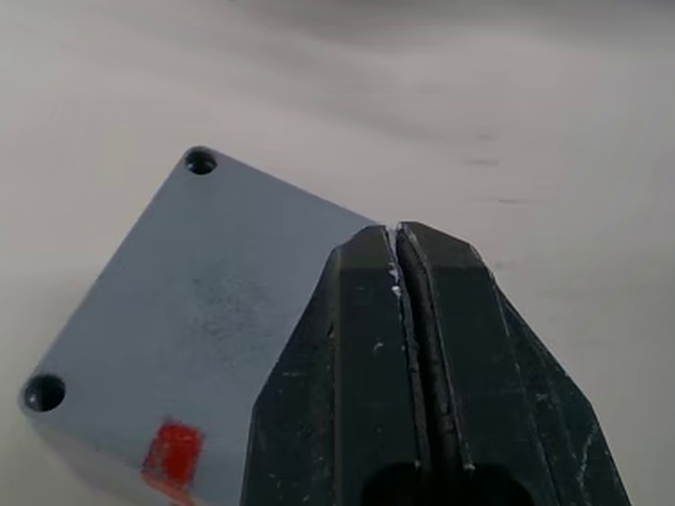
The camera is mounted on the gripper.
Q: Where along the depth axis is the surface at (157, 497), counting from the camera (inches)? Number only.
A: 6.0
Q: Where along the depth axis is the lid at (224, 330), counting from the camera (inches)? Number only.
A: 5.7
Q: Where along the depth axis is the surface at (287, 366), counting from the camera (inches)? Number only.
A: 2.8
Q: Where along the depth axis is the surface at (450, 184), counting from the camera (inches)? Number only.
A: 9.6
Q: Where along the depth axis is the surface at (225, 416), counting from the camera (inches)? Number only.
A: 5.4
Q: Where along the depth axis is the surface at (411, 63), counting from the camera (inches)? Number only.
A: 10.6
